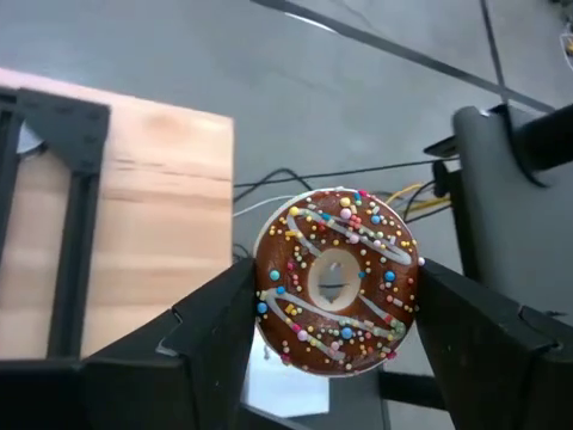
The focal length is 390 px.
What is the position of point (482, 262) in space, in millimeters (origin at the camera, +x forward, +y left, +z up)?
(303, -157, -38)

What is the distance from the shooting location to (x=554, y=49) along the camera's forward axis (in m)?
2.766

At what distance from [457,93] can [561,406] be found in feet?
7.582

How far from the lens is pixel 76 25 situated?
48.20 inches

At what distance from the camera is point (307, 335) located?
9.6 centimetres

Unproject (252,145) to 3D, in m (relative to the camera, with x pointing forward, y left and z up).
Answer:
(1.404, 0.120, 0.251)

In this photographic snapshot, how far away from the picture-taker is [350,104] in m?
1.671

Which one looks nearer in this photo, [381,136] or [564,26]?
[381,136]

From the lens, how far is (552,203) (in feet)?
1.156

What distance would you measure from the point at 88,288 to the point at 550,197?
1.345 ft

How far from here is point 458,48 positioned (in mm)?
2181

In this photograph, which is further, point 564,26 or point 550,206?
point 564,26

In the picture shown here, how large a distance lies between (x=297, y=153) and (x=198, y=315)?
1437mm

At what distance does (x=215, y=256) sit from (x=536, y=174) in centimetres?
30.2

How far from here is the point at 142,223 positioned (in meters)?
0.329

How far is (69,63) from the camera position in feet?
3.890

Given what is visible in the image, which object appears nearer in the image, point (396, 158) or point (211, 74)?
point (211, 74)

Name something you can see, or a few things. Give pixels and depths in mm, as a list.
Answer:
- brown sprinkled toy donut (336,283): 101 mm
